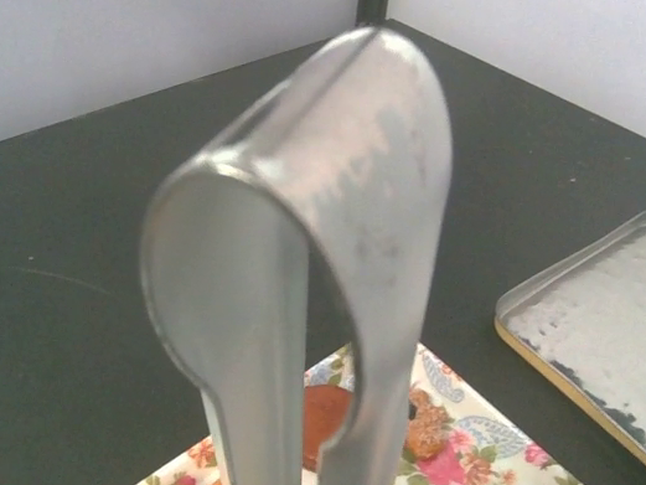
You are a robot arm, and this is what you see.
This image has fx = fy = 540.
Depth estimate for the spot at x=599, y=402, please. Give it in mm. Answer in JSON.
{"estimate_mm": 301}

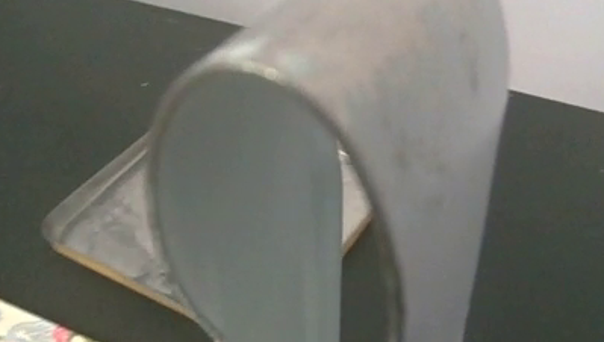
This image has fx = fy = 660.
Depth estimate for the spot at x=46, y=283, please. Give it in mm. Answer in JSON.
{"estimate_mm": 406}

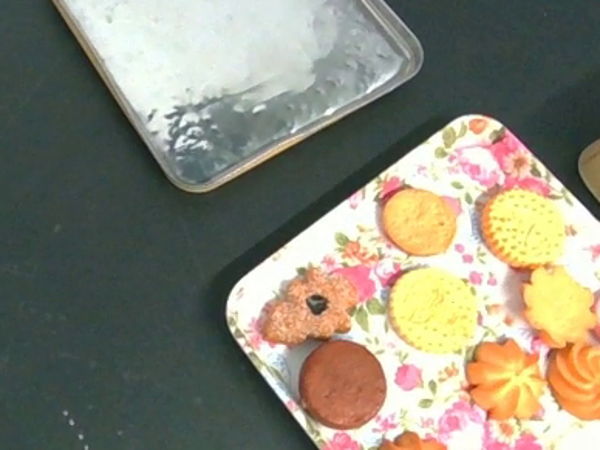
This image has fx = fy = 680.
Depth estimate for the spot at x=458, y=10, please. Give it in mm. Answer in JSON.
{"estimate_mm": 474}

